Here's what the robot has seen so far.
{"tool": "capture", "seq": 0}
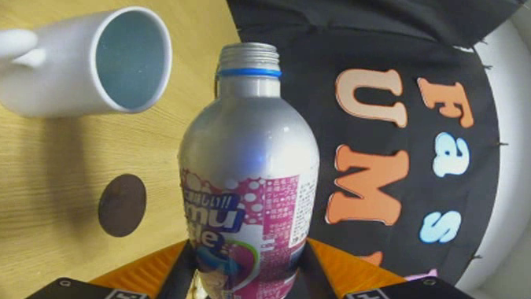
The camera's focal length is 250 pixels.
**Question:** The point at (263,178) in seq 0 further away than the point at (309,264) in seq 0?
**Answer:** no

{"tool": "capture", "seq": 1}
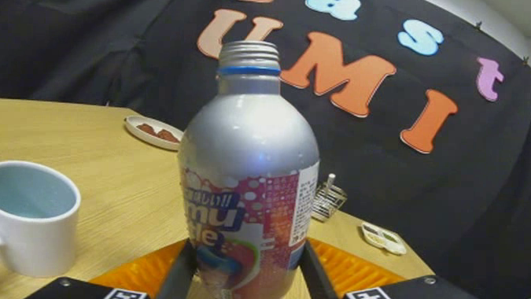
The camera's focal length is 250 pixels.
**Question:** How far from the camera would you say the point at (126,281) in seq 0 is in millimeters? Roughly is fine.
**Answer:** 84

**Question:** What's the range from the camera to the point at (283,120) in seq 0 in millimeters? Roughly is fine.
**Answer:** 107

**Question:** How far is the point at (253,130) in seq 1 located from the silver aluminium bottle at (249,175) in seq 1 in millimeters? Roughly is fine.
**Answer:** 20

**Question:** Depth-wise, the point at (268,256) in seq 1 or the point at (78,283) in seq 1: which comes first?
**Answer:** point at (78,283) in seq 1

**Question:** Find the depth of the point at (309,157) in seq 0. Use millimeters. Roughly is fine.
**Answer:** 111

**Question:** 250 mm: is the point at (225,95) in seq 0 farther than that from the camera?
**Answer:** no

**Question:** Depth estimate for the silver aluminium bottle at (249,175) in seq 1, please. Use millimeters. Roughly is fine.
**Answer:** 98

